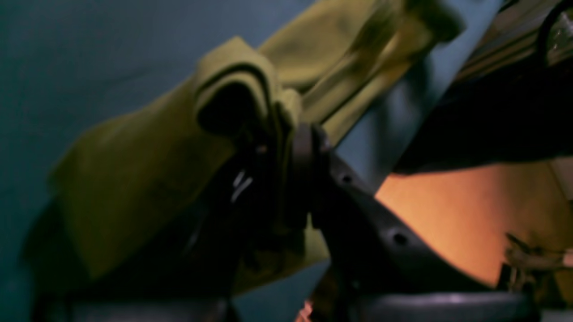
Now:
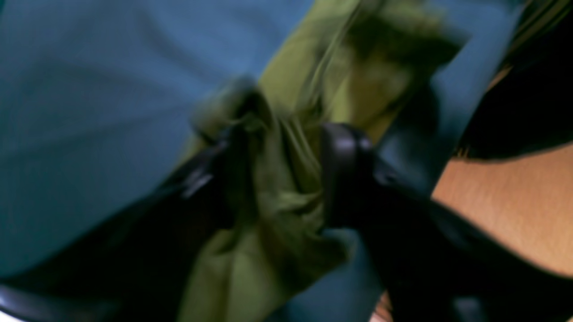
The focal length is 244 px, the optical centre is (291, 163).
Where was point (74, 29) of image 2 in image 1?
out of view
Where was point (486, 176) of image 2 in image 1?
[396, 184]
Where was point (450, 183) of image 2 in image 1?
hidden
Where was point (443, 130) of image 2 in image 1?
[431, 93]
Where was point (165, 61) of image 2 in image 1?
out of view
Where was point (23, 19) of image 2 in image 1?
out of view
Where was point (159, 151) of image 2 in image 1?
[226, 17]
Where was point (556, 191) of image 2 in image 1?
[437, 207]
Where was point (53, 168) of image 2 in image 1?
out of view
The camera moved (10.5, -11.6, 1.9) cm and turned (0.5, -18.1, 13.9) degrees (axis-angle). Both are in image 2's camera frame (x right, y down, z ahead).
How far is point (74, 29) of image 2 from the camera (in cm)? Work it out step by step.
In image 1: out of view, so can't triangulate
Estimated depth: about 25.1 cm
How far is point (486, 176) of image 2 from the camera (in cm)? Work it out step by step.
In image 1: (396, 184)
Lens distortion: small
With the camera's turn undone = (396, 184) rotated by (-0.5, 18.1, -13.9) degrees = (508, 149)
Disparity in y = 149 - 176 = -27 px
Pixels from centre = 149 - 163 = -14 px
Depth = (focal length * move down - pixels from centre * move ahead) / disparity = (244 * (-11.6) - (-14) * 1.9) / (-27) = (-2830.4 - (-26.6)) / (-27) = -2803.8 / (-27) = 103.8 cm
